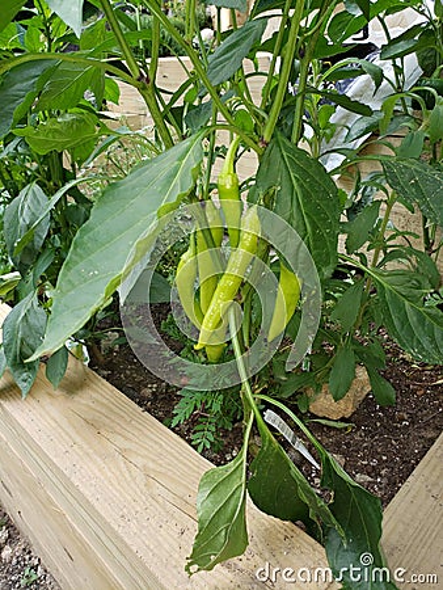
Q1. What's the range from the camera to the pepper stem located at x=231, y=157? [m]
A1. 0.634 m

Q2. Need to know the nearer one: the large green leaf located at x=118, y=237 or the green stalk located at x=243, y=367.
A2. The large green leaf

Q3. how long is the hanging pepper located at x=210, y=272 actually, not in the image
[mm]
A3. 129 mm

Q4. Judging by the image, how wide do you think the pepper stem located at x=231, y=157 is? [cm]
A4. 0.6 cm

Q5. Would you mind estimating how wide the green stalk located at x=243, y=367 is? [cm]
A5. 0.6 cm

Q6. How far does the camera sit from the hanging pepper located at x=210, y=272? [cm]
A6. 68.3 cm

